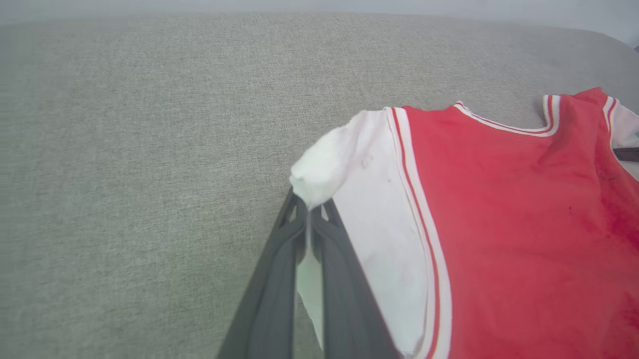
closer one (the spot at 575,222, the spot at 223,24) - The spot at 575,222.
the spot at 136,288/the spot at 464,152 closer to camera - The spot at 136,288.
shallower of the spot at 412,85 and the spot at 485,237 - The spot at 485,237.
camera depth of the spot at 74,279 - 12.9 centimeters.
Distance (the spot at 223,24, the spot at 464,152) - 25.7 centimeters.
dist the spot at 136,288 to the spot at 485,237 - 22.3 centimeters.
